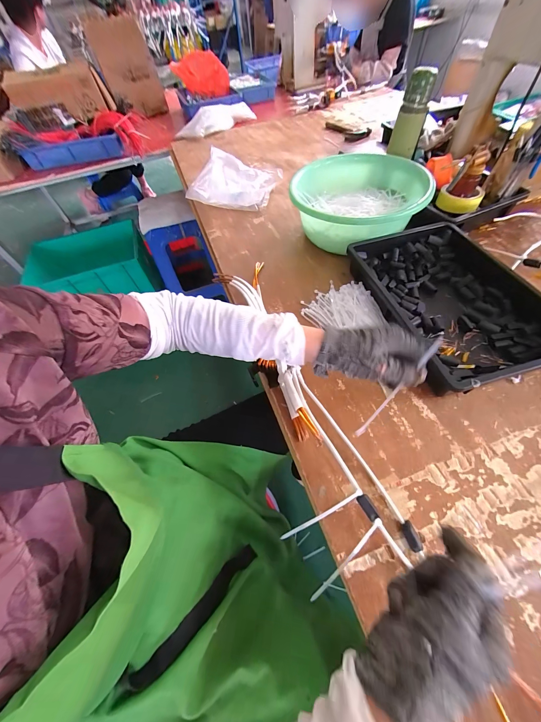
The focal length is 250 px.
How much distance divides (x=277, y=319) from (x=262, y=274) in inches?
13.87

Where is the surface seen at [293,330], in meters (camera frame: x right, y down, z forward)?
(0.026, -0.035, 0.291)

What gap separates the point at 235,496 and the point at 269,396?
19.9 cm

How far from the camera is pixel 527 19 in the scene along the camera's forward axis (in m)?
0.543

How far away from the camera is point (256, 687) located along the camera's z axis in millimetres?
340

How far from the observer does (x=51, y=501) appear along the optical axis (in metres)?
0.207

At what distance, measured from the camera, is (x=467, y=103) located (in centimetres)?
72.3

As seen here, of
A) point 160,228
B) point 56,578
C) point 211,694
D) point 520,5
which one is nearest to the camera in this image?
point 56,578

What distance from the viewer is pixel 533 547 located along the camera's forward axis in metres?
0.301

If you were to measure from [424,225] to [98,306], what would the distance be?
2.133ft

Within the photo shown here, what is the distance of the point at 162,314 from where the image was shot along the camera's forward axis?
0.314 meters

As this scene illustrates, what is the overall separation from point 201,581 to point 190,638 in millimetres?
60

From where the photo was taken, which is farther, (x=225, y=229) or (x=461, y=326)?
(x=225, y=229)

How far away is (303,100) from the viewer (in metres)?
1.193

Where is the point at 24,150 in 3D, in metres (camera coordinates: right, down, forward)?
(-1.016, -0.871, 1.052)

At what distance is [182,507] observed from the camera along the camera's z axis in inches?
14.45

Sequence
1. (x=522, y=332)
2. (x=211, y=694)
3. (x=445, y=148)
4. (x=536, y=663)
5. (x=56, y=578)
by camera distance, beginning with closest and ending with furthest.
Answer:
(x=56, y=578), (x=536, y=663), (x=211, y=694), (x=522, y=332), (x=445, y=148)

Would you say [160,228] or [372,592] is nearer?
[372,592]

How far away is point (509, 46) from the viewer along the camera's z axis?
59.2cm

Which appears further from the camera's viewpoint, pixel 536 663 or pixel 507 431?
pixel 507 431

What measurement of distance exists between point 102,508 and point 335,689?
0.249 meters

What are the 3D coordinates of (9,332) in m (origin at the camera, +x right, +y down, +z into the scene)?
(-0.197, -0.022, 0.192)

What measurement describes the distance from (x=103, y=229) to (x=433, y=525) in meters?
1.828
